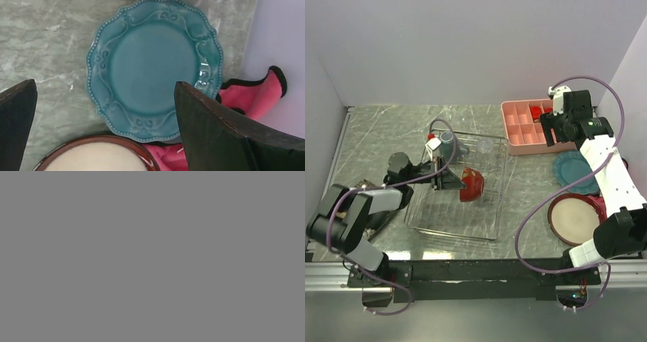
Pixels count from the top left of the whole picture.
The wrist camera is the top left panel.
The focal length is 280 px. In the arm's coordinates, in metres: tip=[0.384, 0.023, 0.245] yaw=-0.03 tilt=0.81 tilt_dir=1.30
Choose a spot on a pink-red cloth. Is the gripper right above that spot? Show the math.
Pink-red cloth: at (250, 97)
Going straight down, the gripper lands at: (69, 50)
Offset right in the image: about 0.270 m
Offset up in the image: about -0.077 m
Image right, in the arm's axes = (cos(yaw), sin(yaw)) = (cos(-0.03), sin(-0.03)) = (1.000, -0.030)
Image up, in the arm's axes = (-sin(yaw), cos(yaw)) = (0.030, 1.000)
Move = offset right * image right + offset up * image up = 0.270 * (1.000, -0.030) + (-0.077) * (0.030, 1.000) = (0.268, -0.085) m
Target = tip + move = (0.384, 0.023) + (0.268, -0.085) = (0.652, -0.062) m
Distance to move = sqrt(0.268^2 + (-0.085)^2) = 0.281 m
Lined up (within 0.02 m)? 0.281 >= 0.02, so no
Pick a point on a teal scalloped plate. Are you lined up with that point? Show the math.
Teal scalloped plate: at (154, 69)
Going straight down, the gripper lands at: (69, 50)
Offset right in the image: about 0.120 m
Offset up in the image: about -0.031 m
Image right, in the arm's axes = (cos(yaw), sin(yaw)) = (cos(-0.03), sin(-0.03)) = (1.000, -0.030)
Image up, in the arm's axes = (-sin(yaw), cos(yaw)) = (0.030, 1.000)
Move = offset right * image right + offset up * image up = 0.120 * (1.000, -0.030) + (-0.031) * (0.030, 1.000) = (0.119, -0.035) m
Target = tip + move = (0.384, 0.023) + (0.119, -0.035) = (0.503, -0.012) m
Distance to move = sqrt(0.119^2 + (-0.035)^2) = 0.124 m
Lined up (within 0.02 m)? 0.124 >= 0.02, so no
